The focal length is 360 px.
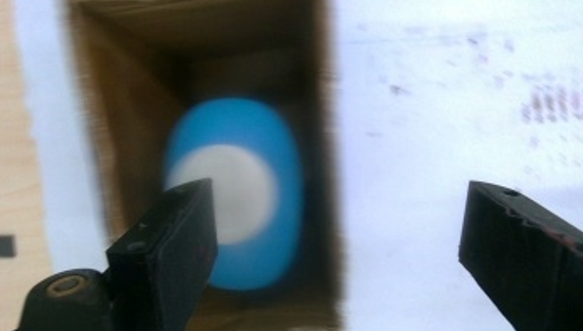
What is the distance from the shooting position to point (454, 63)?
29.5cm

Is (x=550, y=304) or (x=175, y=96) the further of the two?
(x=175, y=96)

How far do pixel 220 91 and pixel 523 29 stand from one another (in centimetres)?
24.9

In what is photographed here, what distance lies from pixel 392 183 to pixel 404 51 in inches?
4.26

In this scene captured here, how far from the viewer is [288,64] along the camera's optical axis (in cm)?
28.9

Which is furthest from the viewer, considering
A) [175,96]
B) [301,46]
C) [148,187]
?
[301,46]

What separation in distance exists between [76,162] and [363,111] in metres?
0.242

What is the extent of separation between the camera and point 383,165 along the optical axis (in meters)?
0.302

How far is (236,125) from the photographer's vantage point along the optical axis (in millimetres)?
158

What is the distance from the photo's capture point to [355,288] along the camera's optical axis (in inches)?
12.45

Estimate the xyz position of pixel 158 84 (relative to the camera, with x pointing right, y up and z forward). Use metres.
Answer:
(-0.075, 0.046, 0.210)

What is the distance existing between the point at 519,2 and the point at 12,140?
432 mm

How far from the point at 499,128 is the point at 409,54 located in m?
0.101

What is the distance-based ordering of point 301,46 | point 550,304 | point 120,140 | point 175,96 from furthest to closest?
point 301,46
point 175,96
point 120,140
point 550,304

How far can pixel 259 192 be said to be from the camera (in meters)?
0.150

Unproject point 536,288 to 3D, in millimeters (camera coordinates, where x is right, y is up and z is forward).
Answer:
(50, -25, 71)

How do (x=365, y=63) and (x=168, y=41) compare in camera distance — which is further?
(x=365, y=63)

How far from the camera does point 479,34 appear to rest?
0.293 meters

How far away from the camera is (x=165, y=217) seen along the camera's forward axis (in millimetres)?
79

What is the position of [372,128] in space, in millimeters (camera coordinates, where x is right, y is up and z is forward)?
(66, 30, 298)

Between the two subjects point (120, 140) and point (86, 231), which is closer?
point (120, 140)

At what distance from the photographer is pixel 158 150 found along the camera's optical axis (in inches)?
7.78

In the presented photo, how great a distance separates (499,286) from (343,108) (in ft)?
0.738
